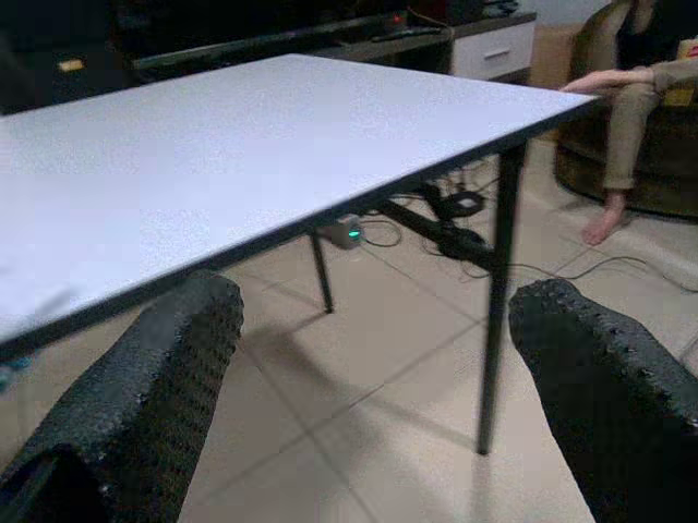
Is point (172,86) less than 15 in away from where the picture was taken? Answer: No.
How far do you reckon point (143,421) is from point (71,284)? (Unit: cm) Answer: 28.9 cm.
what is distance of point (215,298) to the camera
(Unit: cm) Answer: 8.9 cm.
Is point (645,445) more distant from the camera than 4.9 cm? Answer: Yes.
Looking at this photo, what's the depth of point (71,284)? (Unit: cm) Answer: 30.0 cm.
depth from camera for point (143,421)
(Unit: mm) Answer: 60 mm.
